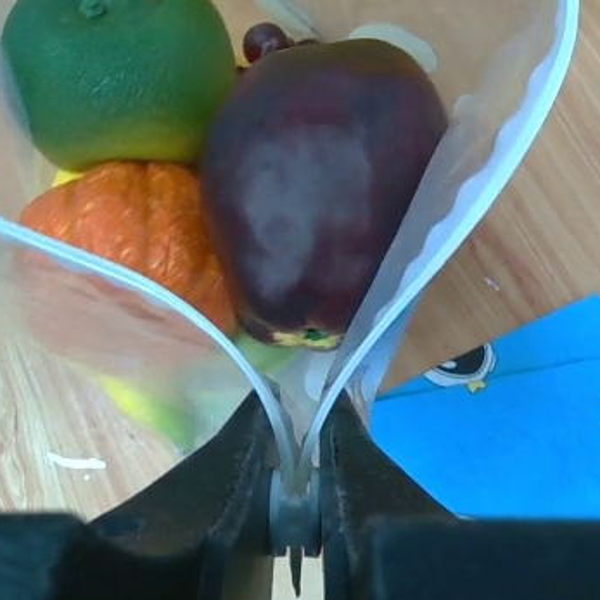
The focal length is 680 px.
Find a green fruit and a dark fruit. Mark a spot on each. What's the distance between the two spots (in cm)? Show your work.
Green fruit: at (114, 42), depth ≈ 19.3 cm
Dark fruit: at (322, 144), depth ≈ 16.5 cm
Gap across the image ≈ 7.1 cm
Depth gap = 19.3 - 16.5 = 2.8 cm
Total distance = √(gap across the image² + depth gap²) = √(7.1² + 2.8²) = 7.6 cm
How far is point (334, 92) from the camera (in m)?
0.168
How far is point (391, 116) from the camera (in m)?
0.167
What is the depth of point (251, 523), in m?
0.075
